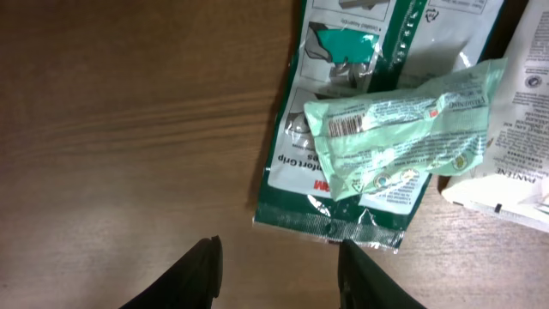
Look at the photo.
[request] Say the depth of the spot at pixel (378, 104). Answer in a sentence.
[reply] From the viewpoint of this photo, the spot at pixel (378, 104) is 18.6 cm away.
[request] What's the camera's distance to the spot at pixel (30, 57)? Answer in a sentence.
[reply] Looking through the camera, the spot at pixel (30, 57) is about 25.1 cm away.
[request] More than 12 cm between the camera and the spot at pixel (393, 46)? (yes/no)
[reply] Yes.
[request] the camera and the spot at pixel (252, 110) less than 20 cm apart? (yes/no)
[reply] No.
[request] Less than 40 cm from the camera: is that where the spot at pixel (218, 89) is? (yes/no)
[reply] Yes.
